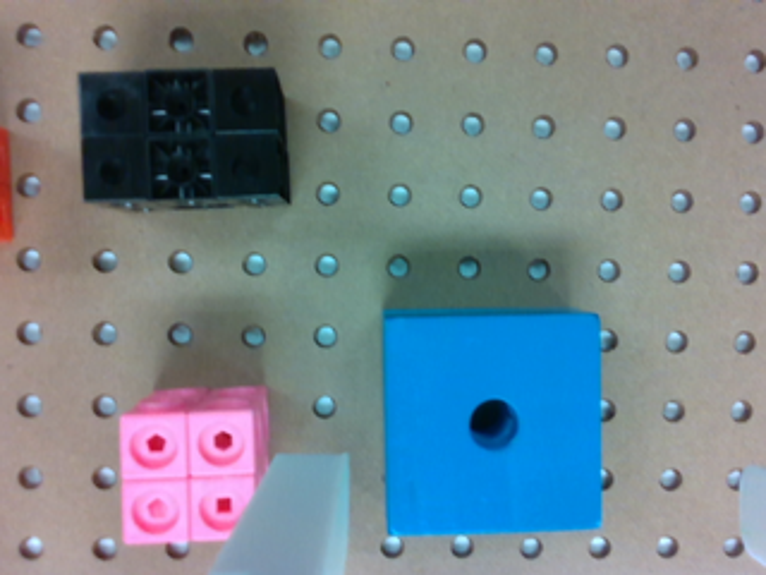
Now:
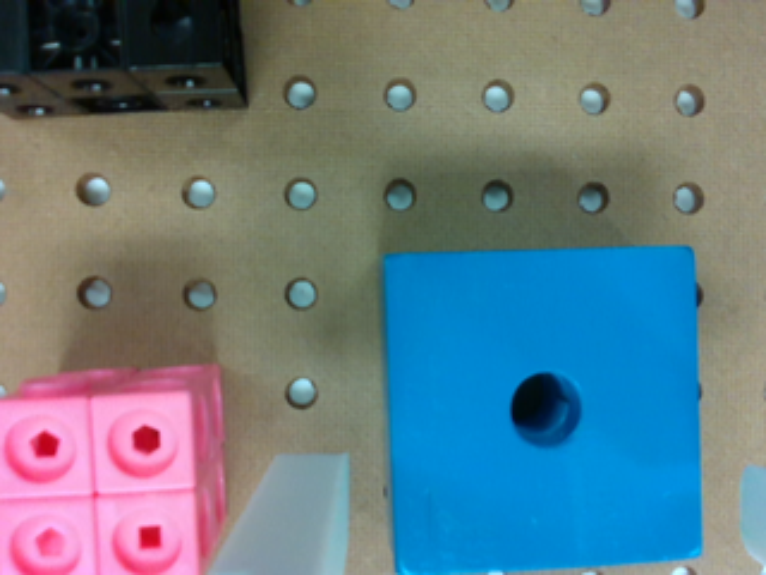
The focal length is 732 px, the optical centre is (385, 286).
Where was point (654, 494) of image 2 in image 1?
[567, 486]
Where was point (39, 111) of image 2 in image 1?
[145, 209]
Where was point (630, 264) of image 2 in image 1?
[554, 327]
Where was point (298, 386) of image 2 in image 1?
[321, 402]
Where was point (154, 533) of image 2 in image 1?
[226, 502]
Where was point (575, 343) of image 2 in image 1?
[514, 381]
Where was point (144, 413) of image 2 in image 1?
[222, 423]
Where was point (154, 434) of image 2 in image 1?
[228, 437]
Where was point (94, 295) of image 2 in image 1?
[179, 335]
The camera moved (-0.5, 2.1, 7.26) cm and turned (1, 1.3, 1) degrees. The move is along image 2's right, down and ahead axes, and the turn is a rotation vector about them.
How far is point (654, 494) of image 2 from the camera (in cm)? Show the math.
Same point in image 1: (567, 486)
Lens distortion: small
Corrected for the turn = (567, 486) rotated by (-1, -1.3, -1) degrees = (554, 496)
Disparity in x = 554 - 654 = -100 px
Pixels from centre = 554 - 385 = 169 px
Depth = (focal length · move right - pixels from centre · move ahead) / disparity = (732 · (-0.5) - 169 · 7.26) / (-100) = (-366 - 1226.94) / (-100) = -1592.94 / (-100) = 15.9 cm
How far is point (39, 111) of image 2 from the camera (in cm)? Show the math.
Same point in image 1: (145, 209)
Lens distortion: small
Corrected for the turn = (145, 209) rotated by (-1, -1.3, -1) degrees = (126, 226)
Disparity in y = 226 - 111 = 115 px
Pixels from centre = 226 - 286 = -60 px
Depth = (focal length · move down - pixels from centre · move ahead) / disparity = (732 · 2.1 - (-60) · 7.26) / 115 = (1537.2 - (-435.6)) / 115 = 1972.8 / 115 = 17.2 cm
